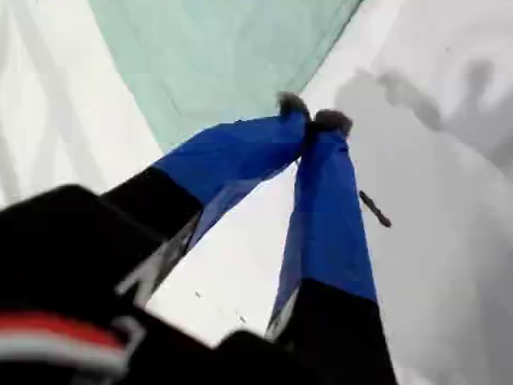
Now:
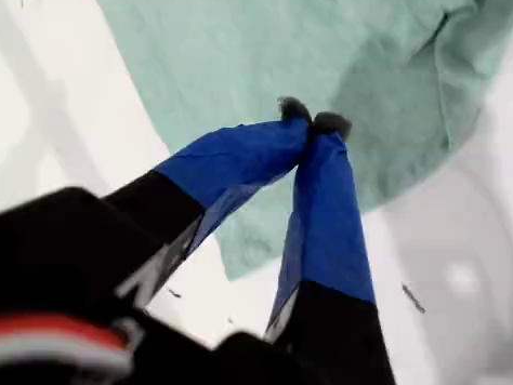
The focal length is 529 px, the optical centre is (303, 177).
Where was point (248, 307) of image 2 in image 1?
[220, 308]
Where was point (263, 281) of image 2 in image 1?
[225, 270]
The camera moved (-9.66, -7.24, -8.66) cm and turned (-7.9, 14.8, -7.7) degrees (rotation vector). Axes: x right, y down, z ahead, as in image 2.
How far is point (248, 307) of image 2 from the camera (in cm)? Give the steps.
Same point in image 1: (220, 308)
Lens distortion: small
With the camera's turn undone = (220, 308) rotated by (7.9, -14.8, 7.7) degrees = (61, 218)
Parallax in x = 61 - 248 = -187 px
Pixels from centre = 61 - 303 = -242 px
Depth = (focal length * move right - pixels from centre * move ahead) / parallax = (529 * (-9.66) - (-242) * (-8.66)) / (-187) = (-5110.14 - 2095.72) / (-187) = -7205.86 / (-187) = 38.5 cm
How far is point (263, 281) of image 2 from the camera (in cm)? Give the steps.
Same point in image 1: (225, 270)
Lens distortion: small
With the camera's turn undone = (225, 270) rotated by (7.9, -14.8, 7.7) degrees = (71, 179)
Parallax in x = 71 - 263 = -192 px
Pixels from centre = 71 - 303 = -232 px
Depth = (focal length * move right - pixels from centre * move ahead) / parallax = (529 * (-9.66) - (-232) * (-8.66)) / (-192) = (-5110.14 - 2009.12) / (-192) = -7119.26 / (-192) = 37.1 cm
